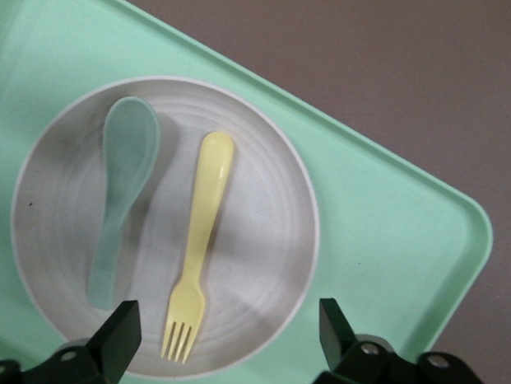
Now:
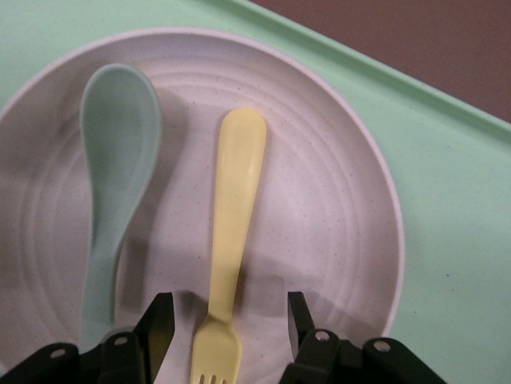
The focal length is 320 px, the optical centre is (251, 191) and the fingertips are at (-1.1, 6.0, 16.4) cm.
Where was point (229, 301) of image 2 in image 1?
[198, 269]
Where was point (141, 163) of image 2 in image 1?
[143, 166]
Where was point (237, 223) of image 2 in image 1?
[207, 213]
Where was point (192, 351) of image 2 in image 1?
[168, 304]
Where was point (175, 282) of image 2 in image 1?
[161, 251]
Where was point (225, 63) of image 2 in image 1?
[208, 101]
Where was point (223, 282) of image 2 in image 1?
[194, 255]
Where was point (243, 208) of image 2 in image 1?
[213, 203]
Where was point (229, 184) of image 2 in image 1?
[204, 185]
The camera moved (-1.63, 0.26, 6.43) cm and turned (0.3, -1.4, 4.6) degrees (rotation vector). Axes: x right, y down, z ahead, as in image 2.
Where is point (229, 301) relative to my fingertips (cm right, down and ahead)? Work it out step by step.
Match in image 1: (198, 269)
Lens distortion: small
With the camera's turn undone = (198, 269) rotated by (-0.3, 1.4, -4.6) degrees = (212, 274)
Disparity in y = 274 - 301 = -27 px
Pixels from centre = 274 - 191 = 83 px
Depth = (focal length * move down - pixels from centre * move ahead) / disparity = (320 * 0.26 - 83 * 6.43) / (-27) = (83.2 - 533.69) / (-27) = -450.49 / (-27) = 16.7 cm
Right of the camera = (x - centre x) * depth / focal length = (229 - 251) * 16.7 / 320 = -1.1 cm
Down from the camera = (y - centre y) * depth / focal length = (301 - 191) * 16.7 / 320 = 5.7 cm
From the fingertips = (right, down, depth) - fingertips = (-1.1, 5.7, 16.7) - (-1.1, 6.0, 16.4) = (0.0, -0.3, 0.3) cm
Is that point where the fingertips would close? yes
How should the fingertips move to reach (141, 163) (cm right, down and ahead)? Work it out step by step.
Match in image 1: (143, 166)
Lens distortion: small
With the camera's turn undone = (143, 166) rotated by (-0.3, 1.4, -4.6) degrees = (150, 176)
Disparity in y = 176 - 163 = 13 px
Pixels from centre = 176 - 191 = -15 px
Depth = (focal length * move down - pixels from centre * move ahead) / disparity = (320 * 0.26 - (-15) * 6.43) / 13 = (83.2 - (-96.45)) / 13 = 179.65 / 13 = 13.8 cm
Right of the camera = (x - centre x) * depth / focal length = (141 - 251) * 13.8 / 320 = -4.7 cm
Down from the camera = (y - centre y) * depth / focal length = (163 - 191) * 13.8 / 320 = -1.2 cm
From the fingertips = (right, down, depth) - fingertips = (-4.7, -1.2, 13.8) - (-1.1, 6.0, 16.4) = (-3.6, -7.2, -2.6) cm
Is that point where the fingertips would close? no
